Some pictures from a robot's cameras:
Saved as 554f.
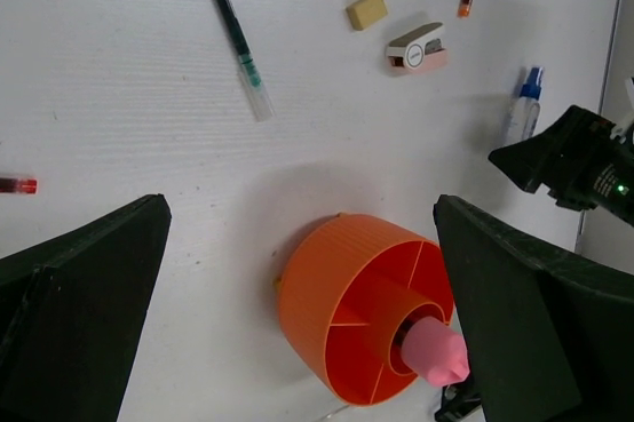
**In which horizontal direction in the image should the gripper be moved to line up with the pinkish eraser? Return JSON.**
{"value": "right"}

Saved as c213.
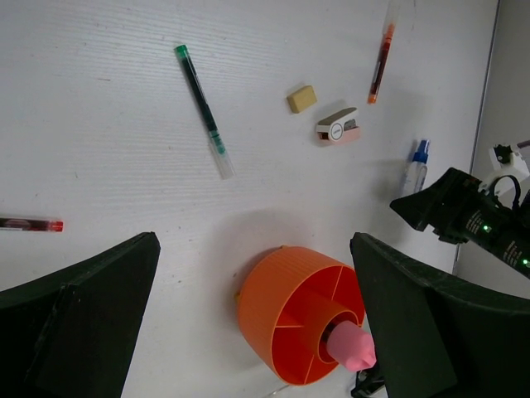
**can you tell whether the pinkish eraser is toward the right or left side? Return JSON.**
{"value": "right"}

